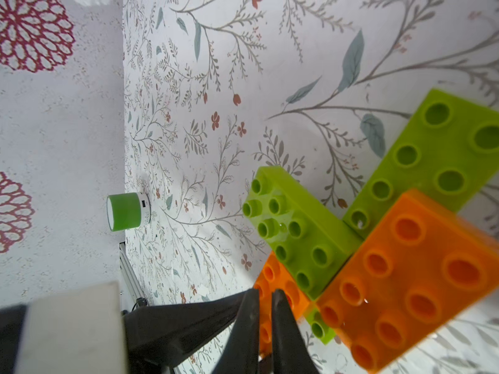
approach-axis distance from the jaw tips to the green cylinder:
24.1 cm
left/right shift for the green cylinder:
24.7 cm to the left
